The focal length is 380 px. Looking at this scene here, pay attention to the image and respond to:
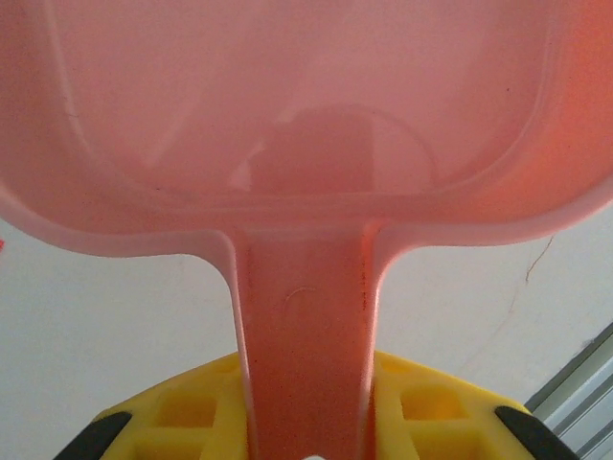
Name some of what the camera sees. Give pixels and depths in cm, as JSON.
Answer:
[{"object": "pan", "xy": [306, 115], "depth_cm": 9.0}]

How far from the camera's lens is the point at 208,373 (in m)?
0.080

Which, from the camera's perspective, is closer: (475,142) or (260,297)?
(260,297)

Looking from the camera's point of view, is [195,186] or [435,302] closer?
[195,186]

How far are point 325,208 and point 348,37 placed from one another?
4.0cm

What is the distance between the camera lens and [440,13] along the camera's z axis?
0.281ft

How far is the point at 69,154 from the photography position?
0.271ft

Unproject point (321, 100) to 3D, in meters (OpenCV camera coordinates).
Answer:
(0.003, -0.031, 0.089)

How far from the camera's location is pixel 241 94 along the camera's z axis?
88 mm

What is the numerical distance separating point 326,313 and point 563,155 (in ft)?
0.182

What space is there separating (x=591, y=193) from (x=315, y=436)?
0.064 m

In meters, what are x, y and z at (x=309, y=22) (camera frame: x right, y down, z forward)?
(0.001, -0.047, 0.086)

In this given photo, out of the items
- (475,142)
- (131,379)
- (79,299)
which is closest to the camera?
(475,142)

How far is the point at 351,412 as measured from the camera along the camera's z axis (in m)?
0.069

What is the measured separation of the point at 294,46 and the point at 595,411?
0.287 m

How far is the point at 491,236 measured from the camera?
6.1 cm

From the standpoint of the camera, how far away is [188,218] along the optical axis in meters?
0.078

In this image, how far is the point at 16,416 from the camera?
0.212 m
